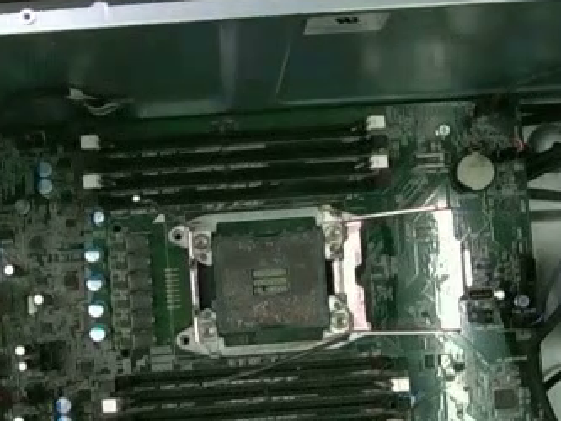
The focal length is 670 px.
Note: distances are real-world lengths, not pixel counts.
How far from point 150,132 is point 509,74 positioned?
18.3 cm

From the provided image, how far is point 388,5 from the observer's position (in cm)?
22.0

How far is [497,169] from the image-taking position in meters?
0.374

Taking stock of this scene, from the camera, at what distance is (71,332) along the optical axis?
34.3cm

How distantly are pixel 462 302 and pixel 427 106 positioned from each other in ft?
0.351

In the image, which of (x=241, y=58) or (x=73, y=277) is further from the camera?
(x=73, y=277)

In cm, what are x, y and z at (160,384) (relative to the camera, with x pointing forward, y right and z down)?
(34.2, -6.3, 9.2)

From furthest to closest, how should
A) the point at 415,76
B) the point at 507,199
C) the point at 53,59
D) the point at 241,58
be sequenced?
the point at 507,199 > the point at 415,76 > the point at 241,58 > the point at 53,59

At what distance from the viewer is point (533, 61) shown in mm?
322

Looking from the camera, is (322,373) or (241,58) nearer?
(241,58)

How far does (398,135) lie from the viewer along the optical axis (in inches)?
14.62

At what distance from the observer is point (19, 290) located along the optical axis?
0.343m

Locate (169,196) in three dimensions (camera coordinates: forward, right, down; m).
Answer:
(0.355, -0.059, -0.007)

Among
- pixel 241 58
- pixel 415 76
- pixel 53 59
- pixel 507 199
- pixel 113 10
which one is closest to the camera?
pixel 113 10

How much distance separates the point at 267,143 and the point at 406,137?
2.99 inches

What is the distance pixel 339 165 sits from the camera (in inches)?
14.29

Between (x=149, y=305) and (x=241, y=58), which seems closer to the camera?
(x=241, y=58)

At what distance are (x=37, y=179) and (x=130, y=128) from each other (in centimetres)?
5.6

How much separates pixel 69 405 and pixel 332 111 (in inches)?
8.15

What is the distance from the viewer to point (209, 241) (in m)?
0.350

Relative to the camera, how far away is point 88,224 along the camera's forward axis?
35.0 centimetres

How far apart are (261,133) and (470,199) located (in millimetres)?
118

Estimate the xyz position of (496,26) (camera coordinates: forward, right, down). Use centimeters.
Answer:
(26.7, 8.1, -7.0)
